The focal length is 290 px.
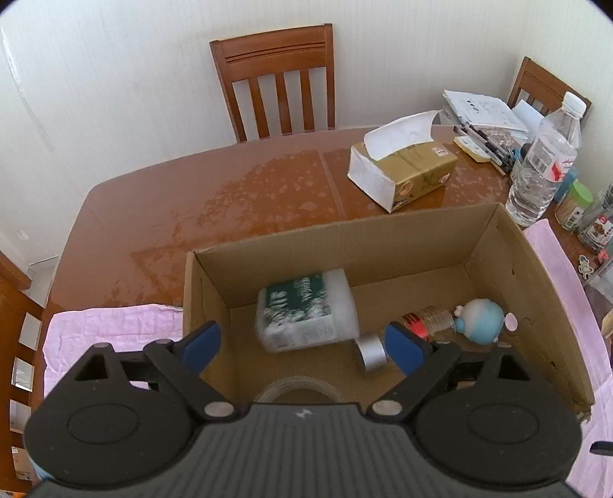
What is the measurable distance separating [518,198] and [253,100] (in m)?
0.82

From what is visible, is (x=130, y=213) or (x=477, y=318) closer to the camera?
(x=477, y=318)

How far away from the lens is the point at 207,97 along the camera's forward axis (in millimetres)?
842

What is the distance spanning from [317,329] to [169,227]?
0.911 ft

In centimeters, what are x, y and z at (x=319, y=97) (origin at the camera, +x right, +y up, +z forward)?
(5.6, 55.7, 88.3)

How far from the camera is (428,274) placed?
0.31 metres

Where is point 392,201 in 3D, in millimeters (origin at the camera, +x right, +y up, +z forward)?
(113, 72, 349)

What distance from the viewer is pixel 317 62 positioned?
30.38 inches

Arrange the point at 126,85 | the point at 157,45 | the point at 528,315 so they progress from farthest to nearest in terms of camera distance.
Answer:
1. the point at 126,85
2. the point at 157,45
3. the point at 528,315

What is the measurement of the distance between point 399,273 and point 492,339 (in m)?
0.12

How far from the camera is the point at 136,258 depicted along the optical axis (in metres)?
0.36

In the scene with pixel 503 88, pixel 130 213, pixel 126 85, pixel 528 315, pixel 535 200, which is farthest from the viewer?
pixel 503 88

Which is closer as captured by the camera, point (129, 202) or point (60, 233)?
point (129, 202)

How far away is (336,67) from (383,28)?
0.761 feet

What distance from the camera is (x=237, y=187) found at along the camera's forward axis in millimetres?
421

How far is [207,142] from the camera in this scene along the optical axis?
0.99 m

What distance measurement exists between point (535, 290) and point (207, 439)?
0.27m

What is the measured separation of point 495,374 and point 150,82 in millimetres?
1084

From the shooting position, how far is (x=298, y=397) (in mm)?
243

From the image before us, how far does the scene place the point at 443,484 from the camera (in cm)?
3.4

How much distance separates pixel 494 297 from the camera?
0.26 m

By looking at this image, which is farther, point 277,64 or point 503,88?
point 503,88

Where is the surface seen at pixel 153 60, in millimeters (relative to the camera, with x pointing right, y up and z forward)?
(-493, 647, 673)
